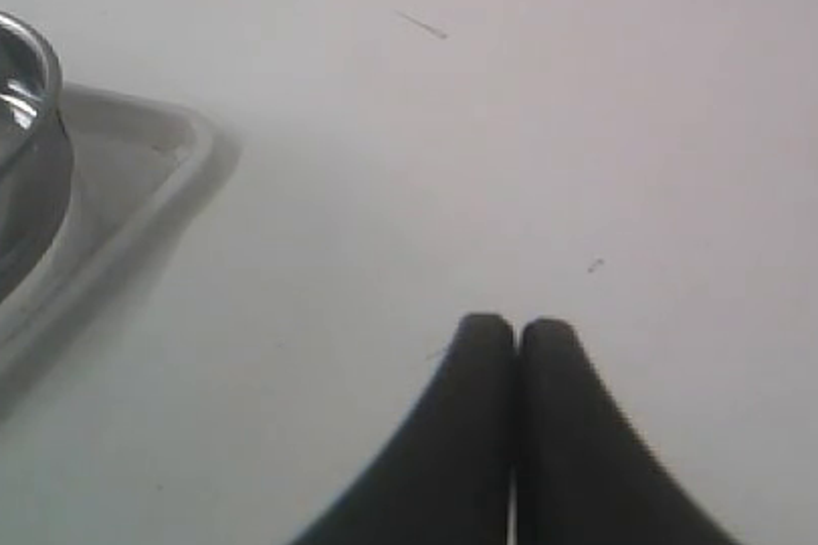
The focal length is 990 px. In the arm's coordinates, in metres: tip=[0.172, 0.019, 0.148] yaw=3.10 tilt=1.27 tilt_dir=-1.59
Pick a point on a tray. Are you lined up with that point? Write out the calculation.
Tray: at (126, 180)
Spot straight below the gripper: below the picture
Error right in the picture ≈ -0.161 m
Error up in the picture ≈ 0.223 m
Picture right, in the arm's axes = (cos(yaw), sin(yaw)) = (cos(3.10), sin(3.10)) = (-0.999, 0.042)
Picture up, in the arm's axes = (-sin(yaw), cos(yaw)) = (-0.042, -0.999)
Move = error right × picture right + error up × picture up = -0.161 × (-0.999, 0.042) + 0.223 × (-0.042, -0.999) = (0.151, -0.230) m
Target = tip + move = (0.172, 0.019) + (0.151, -0.230) = (0.323, -0.211) m
Distance to move = √(0.151² + (-0.230)²) = 0.275 m
Lined up (within 0.02 m)? 0.275 ≥ 0.02, so no
